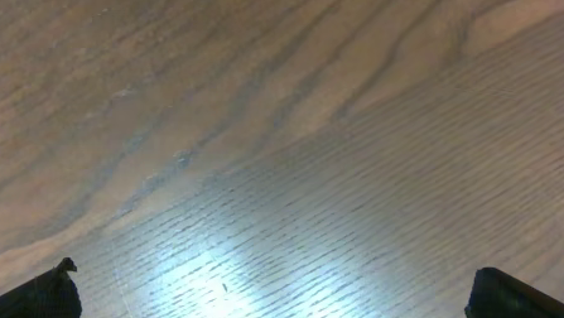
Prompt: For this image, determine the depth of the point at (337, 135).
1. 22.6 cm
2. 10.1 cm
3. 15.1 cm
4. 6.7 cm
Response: 1. 22.6 cm

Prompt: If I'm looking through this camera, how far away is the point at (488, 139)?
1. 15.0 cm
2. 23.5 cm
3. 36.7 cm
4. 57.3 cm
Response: 2. 23.5 cm

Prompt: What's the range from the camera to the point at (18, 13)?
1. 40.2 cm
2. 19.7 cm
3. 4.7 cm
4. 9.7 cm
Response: 2. 19.7 cm

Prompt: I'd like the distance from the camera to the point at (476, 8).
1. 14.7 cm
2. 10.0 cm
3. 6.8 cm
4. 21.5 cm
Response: 4. 21.5 cm

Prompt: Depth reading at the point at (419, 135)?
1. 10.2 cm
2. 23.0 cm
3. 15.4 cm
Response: 2. 23.0 cm

